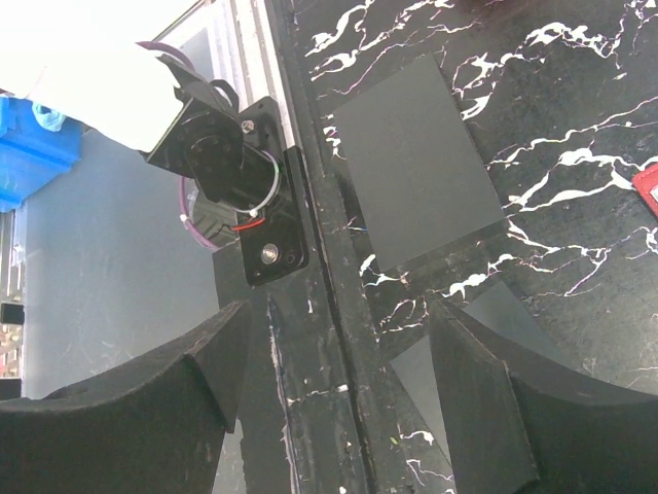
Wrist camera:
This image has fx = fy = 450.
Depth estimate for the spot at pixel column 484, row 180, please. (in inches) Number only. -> 12.4
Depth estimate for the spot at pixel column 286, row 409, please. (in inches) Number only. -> 15.2
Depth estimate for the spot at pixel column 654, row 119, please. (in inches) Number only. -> 11.3
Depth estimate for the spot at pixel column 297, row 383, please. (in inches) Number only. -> 15.3
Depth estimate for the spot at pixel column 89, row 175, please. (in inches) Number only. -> 25.6
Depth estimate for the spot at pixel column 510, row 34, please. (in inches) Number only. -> 14.0
